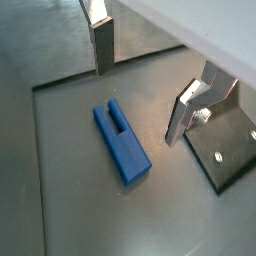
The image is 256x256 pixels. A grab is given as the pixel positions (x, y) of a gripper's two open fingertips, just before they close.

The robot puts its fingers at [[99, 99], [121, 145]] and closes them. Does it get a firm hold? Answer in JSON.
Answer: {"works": false, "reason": "finger_hits_object"}

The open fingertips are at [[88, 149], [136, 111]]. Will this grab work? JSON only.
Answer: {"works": true}

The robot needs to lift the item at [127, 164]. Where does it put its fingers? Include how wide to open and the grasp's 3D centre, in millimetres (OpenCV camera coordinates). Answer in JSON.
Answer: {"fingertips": [[100, 152], [137, 129]], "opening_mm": 61, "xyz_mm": [-7, 12, 226]}

